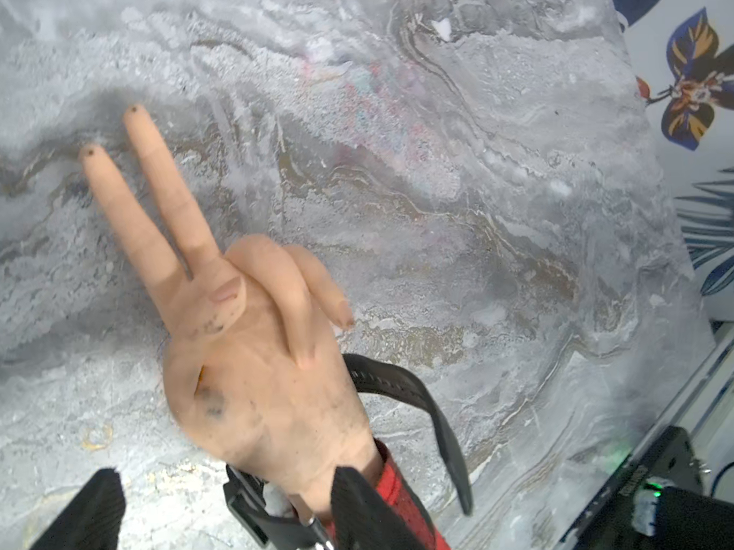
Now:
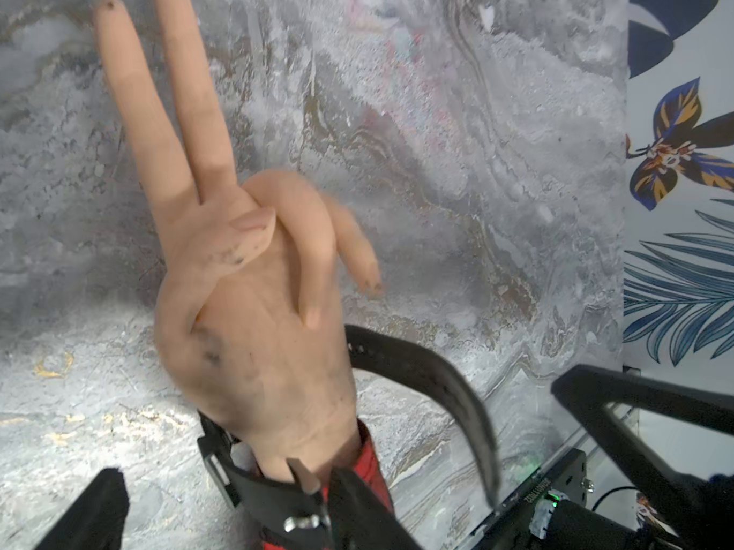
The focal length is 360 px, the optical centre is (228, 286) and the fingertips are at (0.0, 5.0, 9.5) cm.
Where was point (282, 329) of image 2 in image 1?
[280, 373]
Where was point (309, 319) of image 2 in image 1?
[300, 361]
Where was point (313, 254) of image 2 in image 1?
[288, 305]
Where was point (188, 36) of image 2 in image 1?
[156, 152]
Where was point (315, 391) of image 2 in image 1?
[323, 423]
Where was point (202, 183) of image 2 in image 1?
[189, 262]
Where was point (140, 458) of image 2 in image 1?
[185, 509]
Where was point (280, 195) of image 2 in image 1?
[252, 260]
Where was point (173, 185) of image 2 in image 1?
[163, 272]
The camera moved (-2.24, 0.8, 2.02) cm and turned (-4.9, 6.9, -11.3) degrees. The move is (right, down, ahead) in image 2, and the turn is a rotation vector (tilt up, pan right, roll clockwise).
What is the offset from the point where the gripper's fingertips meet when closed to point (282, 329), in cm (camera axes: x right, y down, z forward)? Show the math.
Same point in image 1: (280, 373)
Lens distortion: small
Without the rotation = (280, 373) rotated by (4.9, -6.9, 11.3) degrees = (221, 345)
Shift in x = 221 - 282 = -61 px
Pixels from centre = 221 - 228 = -7 px
Depth = (focal length · move right - pixels from centre · move ahead) / shift = (360 · (-2.24) - (-7) · 2.02) / (-61) = (-806.4 - (-14.14)) / (-61) = -792.26 / (-61) = 13.0 cm
Right of the camera = (x - centre x) · depth / focal length = (282 - 228) · 13.0 / 360 = 1.9 cm
Down from the camera = (y - centre y) · depth / focal length = (329 - 286) · 13.0 / 360 = 1.6 cm
Offset = (right, down, depth) - fingertips = (1.9, 1.6, 13.0) - (0.0, 5.0, 9.5) = (1.9, -3.4, 3.5) cm
Would closing now pinch that exact spot? no
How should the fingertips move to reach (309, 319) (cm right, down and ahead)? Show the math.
Same point in image 1: (300, 361)
Lens distortion: small
Without the rotation = (300, 361) rotated by (4.9, -6.9, 11.3) degrees = (243, 337)
Shift in x = 243 - 309 = -66 px
Pixels from centre = 243 - 228 = 15 px
Depth = (focal length · move right - pixels from centre · move ahead) / shift = (360 · (-2.24) - 15 · 2.02) / (-66) = (-806.4 - 30.3) / (-66) = -836.7 / (-66) = 12.7 cm
Right of the camera = (x - centre x) · depth / focal length = (309 - 228) · 12.7 / 360 = 2.9 cm
Down from the camera = (y - centre y) · depth / focal length = (319 - 286) · 12.7 / 360 = 1.2 cm
Offset = (right, down, depth) - fingertips = (2.9, 1.2, 12.7) - (0.0, 5.0, 9.5) = (2.9, -3.8, 3.2) cm
Would closing now pinch that exact spot? no
